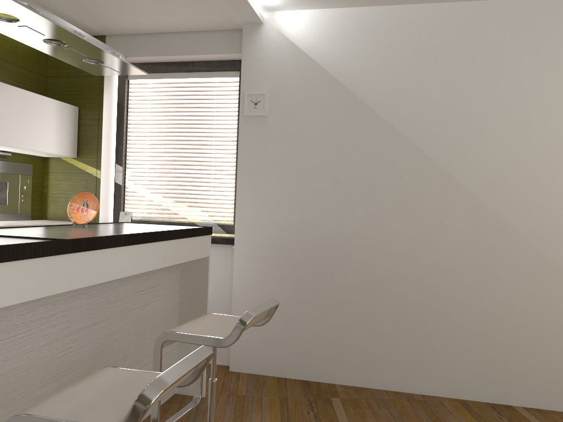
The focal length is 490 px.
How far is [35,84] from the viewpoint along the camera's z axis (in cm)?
412

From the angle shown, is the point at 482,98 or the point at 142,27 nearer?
the point at 482,98

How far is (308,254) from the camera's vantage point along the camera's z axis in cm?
362

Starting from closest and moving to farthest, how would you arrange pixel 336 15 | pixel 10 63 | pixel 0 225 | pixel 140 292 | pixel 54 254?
pixel 54 254, pixel 140 292, pixel 0 225, pixel 336 15, pixel 10 63

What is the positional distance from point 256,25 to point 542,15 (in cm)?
199

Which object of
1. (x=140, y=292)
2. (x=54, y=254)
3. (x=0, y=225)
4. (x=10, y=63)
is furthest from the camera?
(x=10, y=63)

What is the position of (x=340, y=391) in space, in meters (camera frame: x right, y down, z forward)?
(0.42, 1.27, 3.43)

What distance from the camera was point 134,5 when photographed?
3444 millimetres

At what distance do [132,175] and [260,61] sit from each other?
1.53 meters

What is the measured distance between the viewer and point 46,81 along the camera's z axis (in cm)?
424

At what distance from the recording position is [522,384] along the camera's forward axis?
3.29m

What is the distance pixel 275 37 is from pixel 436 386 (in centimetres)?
279

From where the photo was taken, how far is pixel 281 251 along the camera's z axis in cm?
366

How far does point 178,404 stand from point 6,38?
3.05 metres

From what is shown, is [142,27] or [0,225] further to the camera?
[142,27]

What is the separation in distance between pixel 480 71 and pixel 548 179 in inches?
33.7

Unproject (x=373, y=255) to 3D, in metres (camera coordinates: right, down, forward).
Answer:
(0.66, 0.32, 3.51)

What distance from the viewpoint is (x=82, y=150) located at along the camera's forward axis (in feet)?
13.7

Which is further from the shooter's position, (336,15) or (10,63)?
(10,63)

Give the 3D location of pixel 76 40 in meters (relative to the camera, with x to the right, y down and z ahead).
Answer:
(-0.91, -0.75, 2.16)

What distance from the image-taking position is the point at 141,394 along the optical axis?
115 centimetres

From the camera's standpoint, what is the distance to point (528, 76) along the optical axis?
129 inches

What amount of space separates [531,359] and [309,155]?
6.79 feet
